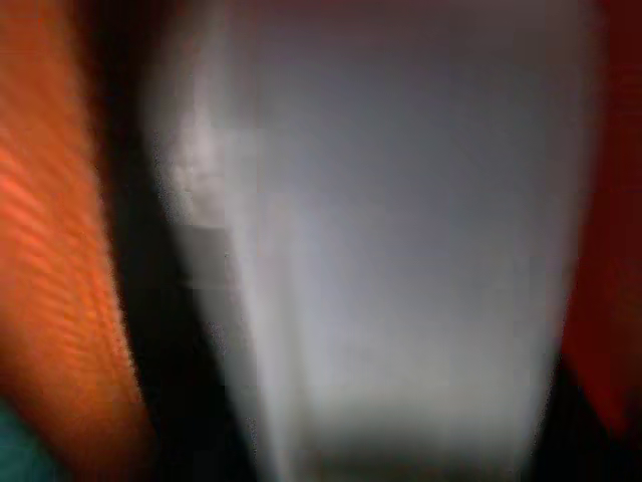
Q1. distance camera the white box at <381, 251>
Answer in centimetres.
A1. 7.6

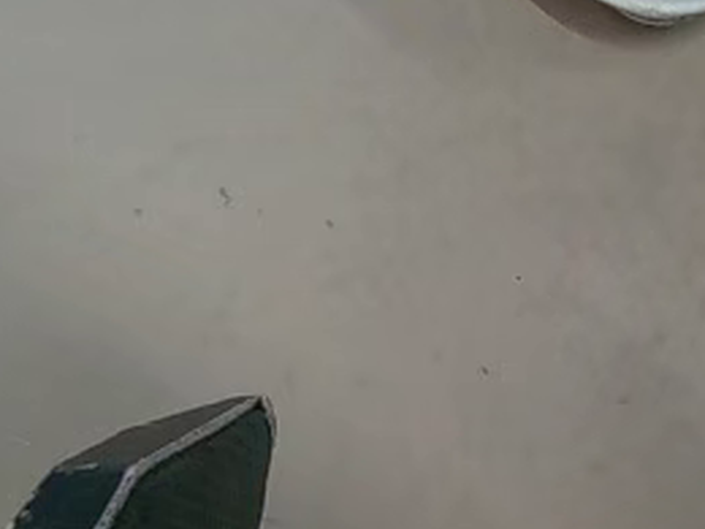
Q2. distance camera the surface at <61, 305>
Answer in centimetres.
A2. 15.2

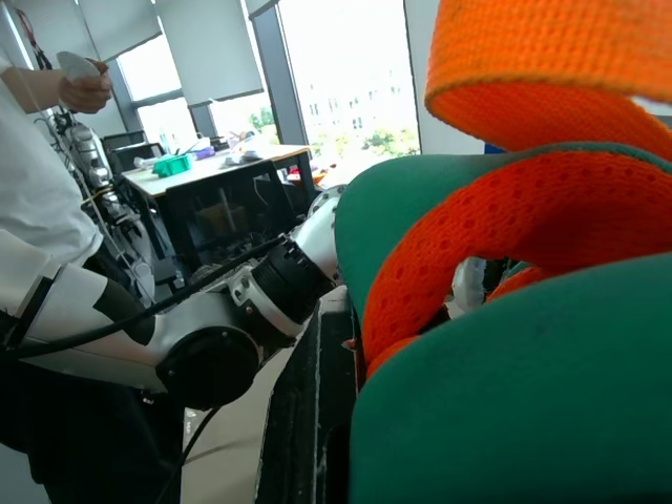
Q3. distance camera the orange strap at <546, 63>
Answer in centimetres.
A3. 6.8

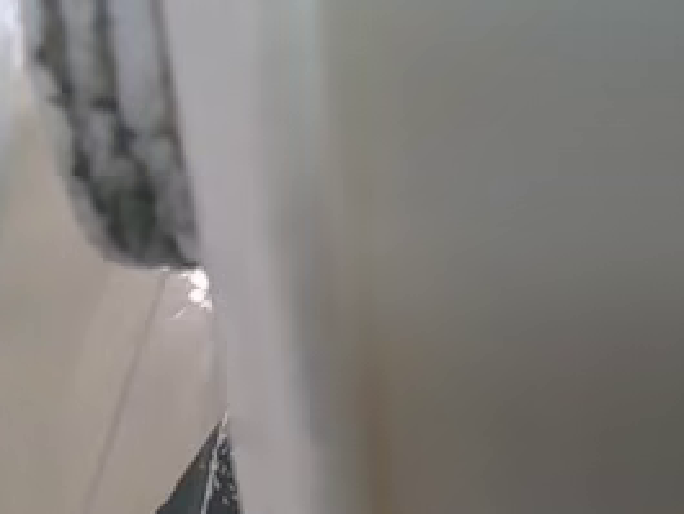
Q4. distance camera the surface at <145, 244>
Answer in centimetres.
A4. 5.6

